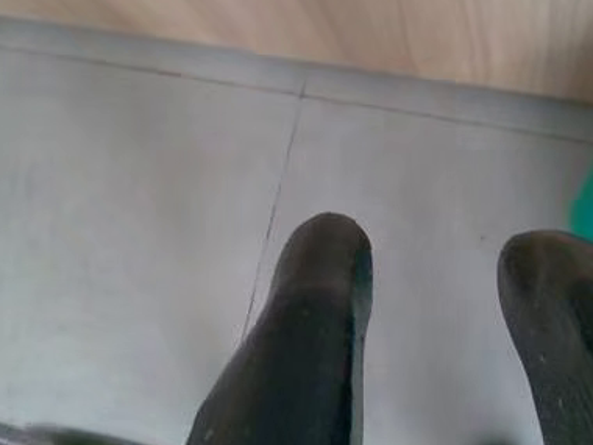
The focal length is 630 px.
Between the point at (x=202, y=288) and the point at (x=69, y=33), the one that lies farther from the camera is the point at (x=69, y=33).
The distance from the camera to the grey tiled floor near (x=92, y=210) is 79.4 cm.
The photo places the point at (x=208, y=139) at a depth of 76.0 cm.
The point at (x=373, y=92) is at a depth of 70.8 cm.
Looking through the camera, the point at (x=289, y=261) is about 8.8 cm away.
